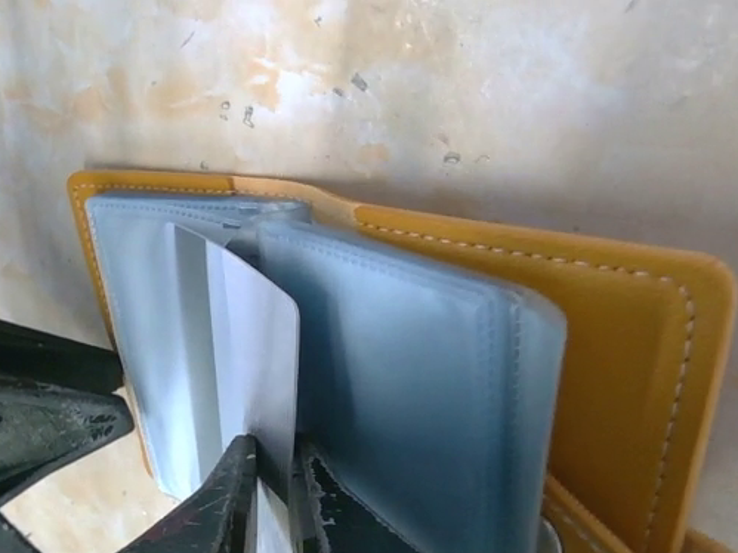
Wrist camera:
Measured against the claw, the wallet at (645, 297) lies right.
The range from the camera to the wallet at (645, 297) is 93 mm.
